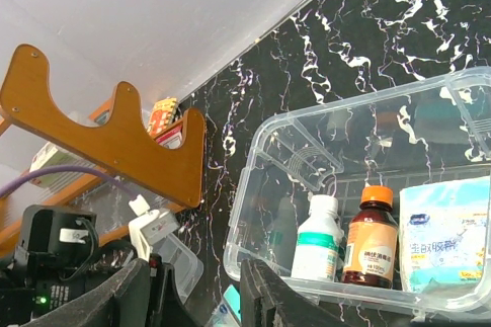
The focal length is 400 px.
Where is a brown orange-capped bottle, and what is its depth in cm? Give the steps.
Pixel: (371, 238)
Edge pixels: (349, 232), (397, 238)
Apparent size = √((397 − 349)² + (238 − 232)²) = 48 px
Actual size ≈ 4.2 cm
Distance = focal length × actual size / apparent size = 400 × 4.2 / 48 = 35.0 cm
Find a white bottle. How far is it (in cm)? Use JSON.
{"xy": [316, 240], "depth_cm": 39.9}
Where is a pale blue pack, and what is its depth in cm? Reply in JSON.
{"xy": [445, 236], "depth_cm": 32.4}
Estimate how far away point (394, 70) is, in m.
0.46
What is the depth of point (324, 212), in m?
0.41
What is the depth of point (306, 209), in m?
0.47
